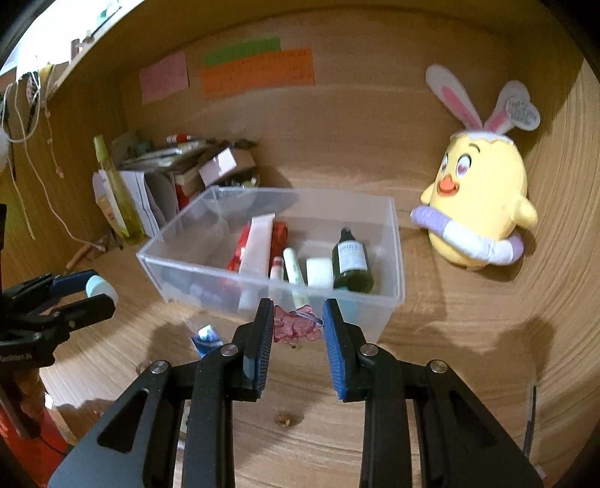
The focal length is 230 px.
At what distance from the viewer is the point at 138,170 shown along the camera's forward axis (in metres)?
0.298

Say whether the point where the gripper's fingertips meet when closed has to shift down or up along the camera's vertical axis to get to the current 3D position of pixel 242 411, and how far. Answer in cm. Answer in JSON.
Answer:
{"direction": "down", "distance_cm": 9.8}

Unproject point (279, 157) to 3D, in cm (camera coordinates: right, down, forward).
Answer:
(-2.8, -16.2, 38.2)

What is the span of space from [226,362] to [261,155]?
382mm

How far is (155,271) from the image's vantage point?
0.220 metres

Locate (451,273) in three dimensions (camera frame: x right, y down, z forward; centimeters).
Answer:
(20.3, 3.0, 25.3)

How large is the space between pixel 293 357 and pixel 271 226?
0.166 meters

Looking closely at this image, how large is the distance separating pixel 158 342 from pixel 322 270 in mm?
198

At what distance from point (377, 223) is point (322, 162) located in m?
0.151

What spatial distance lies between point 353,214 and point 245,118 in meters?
0.253

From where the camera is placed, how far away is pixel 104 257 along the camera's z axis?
346 mm

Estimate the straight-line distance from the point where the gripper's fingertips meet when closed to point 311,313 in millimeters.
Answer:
14

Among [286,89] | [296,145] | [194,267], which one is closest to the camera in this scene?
[194,267]

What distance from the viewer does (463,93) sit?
19.3cm

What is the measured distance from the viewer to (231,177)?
37.0 centimetres

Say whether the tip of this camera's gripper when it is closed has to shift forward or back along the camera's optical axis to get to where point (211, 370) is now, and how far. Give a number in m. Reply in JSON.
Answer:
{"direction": "back", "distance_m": 0.063}

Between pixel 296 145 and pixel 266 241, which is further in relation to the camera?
pixel 296 145

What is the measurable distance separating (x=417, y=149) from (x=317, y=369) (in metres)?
0.333

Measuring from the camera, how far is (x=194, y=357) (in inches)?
7.81

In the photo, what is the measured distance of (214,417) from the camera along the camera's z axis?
0.158ft

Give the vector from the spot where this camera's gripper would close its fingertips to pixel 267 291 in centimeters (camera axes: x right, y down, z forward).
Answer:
(-2.3, -0.4, 5.0)

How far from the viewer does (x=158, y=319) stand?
23.5 cm

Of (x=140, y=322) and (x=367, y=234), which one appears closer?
(x=140, y=322)

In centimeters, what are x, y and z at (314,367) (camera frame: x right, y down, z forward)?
(1.7, 10.4, 18.7)

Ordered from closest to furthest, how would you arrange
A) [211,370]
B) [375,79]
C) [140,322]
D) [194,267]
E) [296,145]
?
[211,370]
[194,267]
[140,322]
[375,79]
[296,145]

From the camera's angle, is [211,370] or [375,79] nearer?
[211,370]

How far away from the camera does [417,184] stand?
0.336 m
